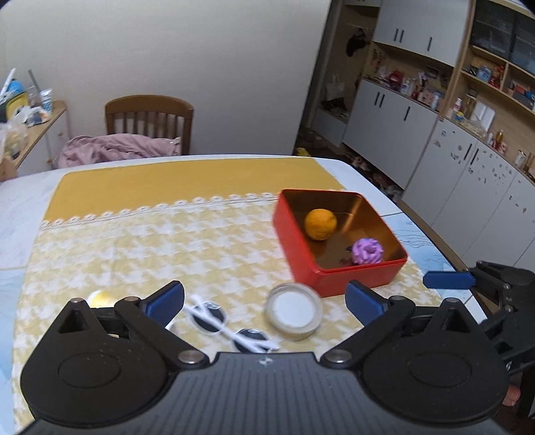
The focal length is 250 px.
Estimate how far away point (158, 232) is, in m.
0.383
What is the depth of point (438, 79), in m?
1.705
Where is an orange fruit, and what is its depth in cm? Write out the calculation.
Location: (320, 222)
Endpoints: (304, 224), (336, 224)
Apparent span = 336 - 304 = 32 px
True span ≈ 5.5 cm
Depth = focal length · true span / apparent span = 250 · 5.5 / 32 = 43.0 cm
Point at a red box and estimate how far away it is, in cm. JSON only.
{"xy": [327, 277], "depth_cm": 31.6}
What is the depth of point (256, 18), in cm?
91.5
